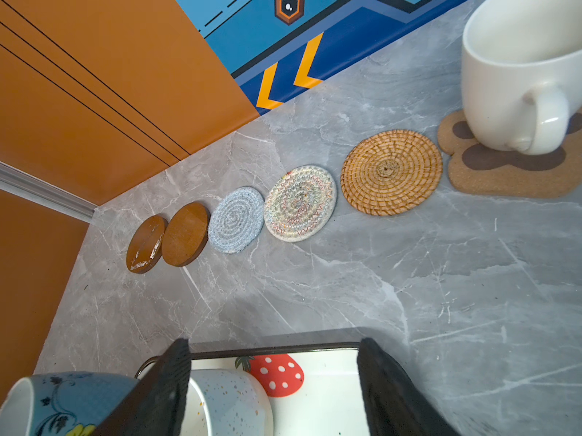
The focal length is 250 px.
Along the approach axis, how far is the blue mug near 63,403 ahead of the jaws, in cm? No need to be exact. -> 5
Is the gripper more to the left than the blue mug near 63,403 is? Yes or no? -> no
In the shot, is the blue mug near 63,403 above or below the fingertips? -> below
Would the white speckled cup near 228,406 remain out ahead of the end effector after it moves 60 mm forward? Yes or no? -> no
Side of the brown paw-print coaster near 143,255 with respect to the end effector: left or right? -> left
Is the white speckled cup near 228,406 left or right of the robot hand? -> left
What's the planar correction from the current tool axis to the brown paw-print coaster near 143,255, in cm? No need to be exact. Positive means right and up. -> -24, -19
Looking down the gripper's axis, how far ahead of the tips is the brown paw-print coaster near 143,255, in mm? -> 316
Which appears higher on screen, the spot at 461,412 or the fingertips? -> the fingertips
